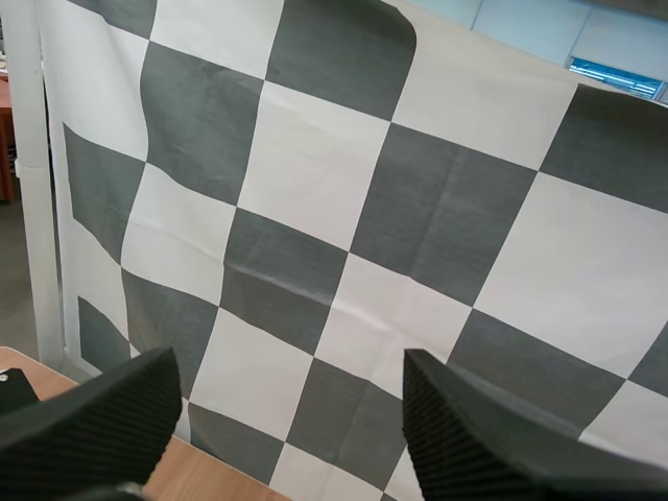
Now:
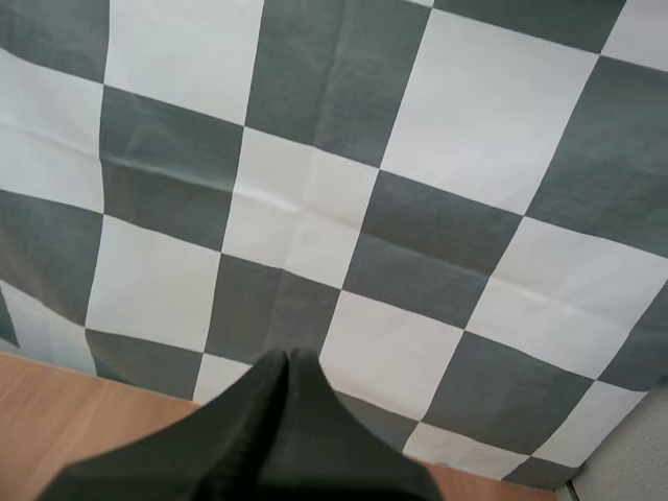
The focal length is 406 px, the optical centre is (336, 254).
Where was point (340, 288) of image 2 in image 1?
hidden
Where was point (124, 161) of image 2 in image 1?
[242, 268]
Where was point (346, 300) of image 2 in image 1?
hidden
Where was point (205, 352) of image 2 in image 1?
[286, 442]
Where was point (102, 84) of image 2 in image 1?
[235, 206]
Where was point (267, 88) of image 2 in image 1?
[373, 223]
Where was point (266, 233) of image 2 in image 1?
[357, 346]
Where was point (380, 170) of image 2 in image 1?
[473, 309]
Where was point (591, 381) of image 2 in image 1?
out of view
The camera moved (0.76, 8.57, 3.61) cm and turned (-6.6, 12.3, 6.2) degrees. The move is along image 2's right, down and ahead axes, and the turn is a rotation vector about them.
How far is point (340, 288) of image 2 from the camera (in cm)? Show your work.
Match in image 1: hidden, so can't triangulate
Depth ~ 49.9 cm
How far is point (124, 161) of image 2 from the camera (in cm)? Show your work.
Match in image 1: (242, 268)
Lens distortion: small
Corrected for the turn = (242, 268) rotated by (6.6, -12.3, -6.2) degrees = (143, 236)
Disparity in y = 236 - 161 = 75 px
Pixels from centre = 236 - 254 = -18 px
Depth = (focal length * move down - pixels from centre * move ahead) / disparity = (406 * 8.57 - (-18) * 3.61) / 75 = (3479.42 - (-64.98)) / 75 = 3544.4 / 75 = 47.3 cm
